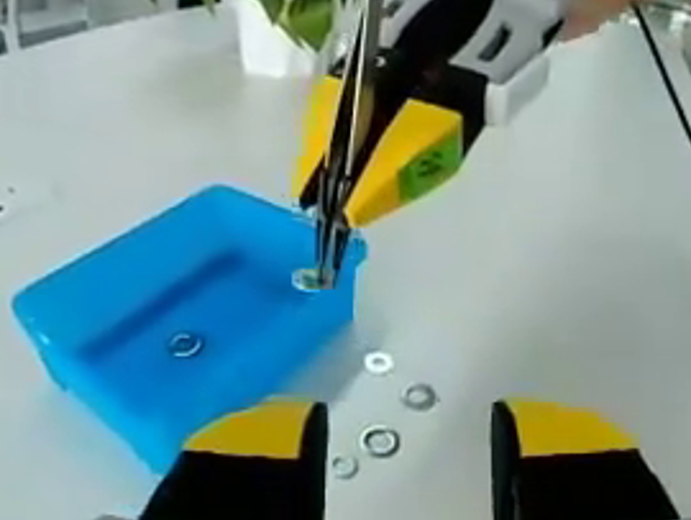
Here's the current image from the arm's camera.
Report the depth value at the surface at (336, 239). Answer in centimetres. 17.8 centimeters.
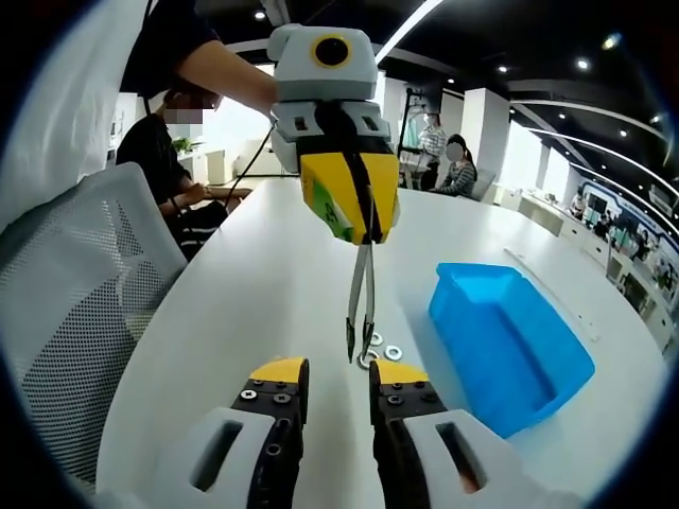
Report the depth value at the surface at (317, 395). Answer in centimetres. 13.1 centimeters.
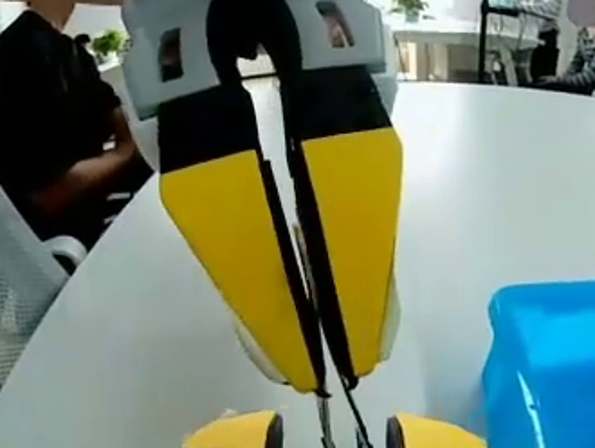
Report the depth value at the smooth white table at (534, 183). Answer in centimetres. 30.4 centimeters.
